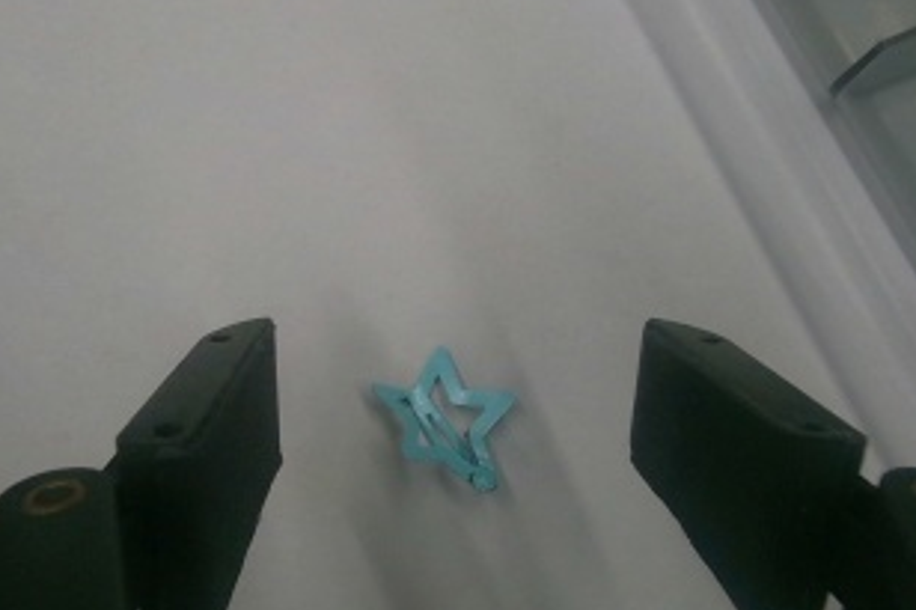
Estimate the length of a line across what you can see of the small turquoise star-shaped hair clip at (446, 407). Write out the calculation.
Real size ~ 1.8 cm
Endpoints: (424, 458), (460, 376)
Size in pixels = sqrt((460 - 424)**2 + (458 - 376)**2) = 90 px
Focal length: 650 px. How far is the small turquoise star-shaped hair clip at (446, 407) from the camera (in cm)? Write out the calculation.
Distance = focal length * real size / size in pixels = 650 * 1.8 / 90 = 13.0 cm
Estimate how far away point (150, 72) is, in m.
0.150
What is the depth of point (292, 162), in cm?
14.4
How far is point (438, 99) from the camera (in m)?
0.146
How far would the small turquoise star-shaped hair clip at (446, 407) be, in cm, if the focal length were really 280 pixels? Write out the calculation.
Distance = focal length * real size / size in pixels = 280 * 1.8 / 90 = 5.6 cm
